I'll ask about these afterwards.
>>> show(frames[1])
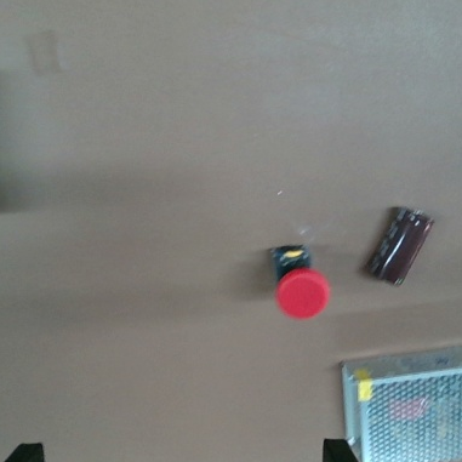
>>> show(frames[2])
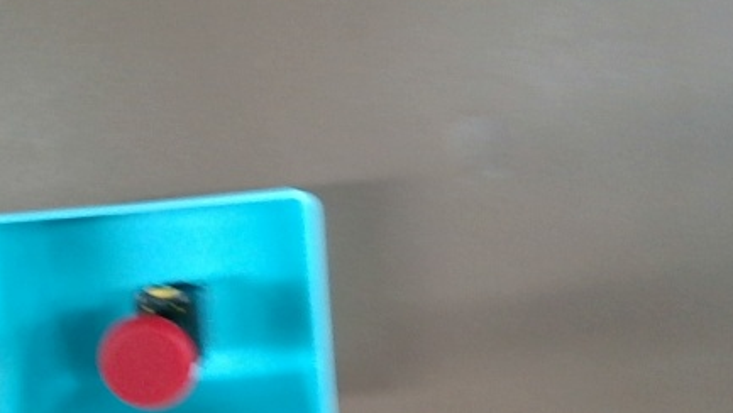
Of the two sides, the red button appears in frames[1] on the right.
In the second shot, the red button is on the left.
